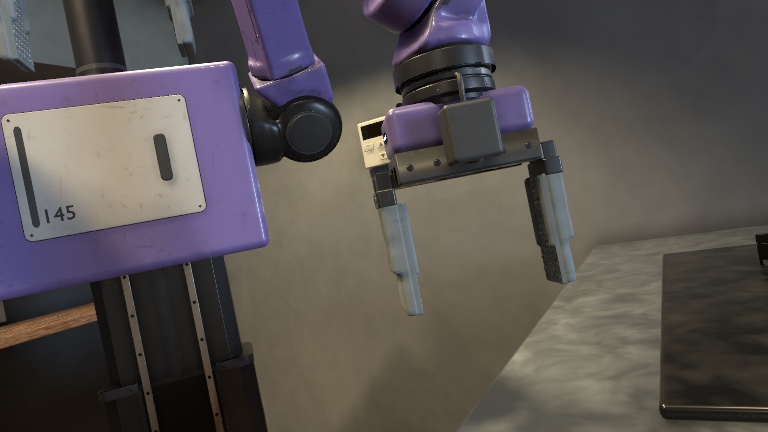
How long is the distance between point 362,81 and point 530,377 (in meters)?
1.080

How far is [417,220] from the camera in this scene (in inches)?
53.56

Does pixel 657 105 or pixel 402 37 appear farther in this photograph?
pixel 657 105

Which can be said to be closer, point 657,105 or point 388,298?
point 657,105

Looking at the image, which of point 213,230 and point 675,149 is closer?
point 213,230

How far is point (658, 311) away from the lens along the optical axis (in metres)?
0.583

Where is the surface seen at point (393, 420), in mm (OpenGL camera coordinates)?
(27, -582, -1463)

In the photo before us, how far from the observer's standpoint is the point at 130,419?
30.61 inches

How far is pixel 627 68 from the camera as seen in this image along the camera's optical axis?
1.088 metres

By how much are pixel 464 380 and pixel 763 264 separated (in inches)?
32.73

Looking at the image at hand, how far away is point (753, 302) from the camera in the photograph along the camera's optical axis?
1.680 ft

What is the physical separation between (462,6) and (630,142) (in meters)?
0.908

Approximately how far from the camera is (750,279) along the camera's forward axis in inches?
23.50

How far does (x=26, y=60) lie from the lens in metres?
0.339

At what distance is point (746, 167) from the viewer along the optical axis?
1008mm

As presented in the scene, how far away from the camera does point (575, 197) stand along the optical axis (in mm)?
1165

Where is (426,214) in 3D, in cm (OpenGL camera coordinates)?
(11.1, 0.4, -134.6)

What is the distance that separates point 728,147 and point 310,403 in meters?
1.301

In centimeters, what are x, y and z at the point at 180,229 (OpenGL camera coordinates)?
(-24.9, -1.7, -63.0)

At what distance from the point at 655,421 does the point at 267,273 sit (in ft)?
4.598

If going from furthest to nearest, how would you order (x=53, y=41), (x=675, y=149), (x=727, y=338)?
(x=53, y=41) → (x=675, y=149) → (x=727, y=338)

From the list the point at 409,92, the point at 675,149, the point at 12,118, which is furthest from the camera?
the point at 675,149

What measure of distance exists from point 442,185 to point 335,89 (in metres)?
0.415
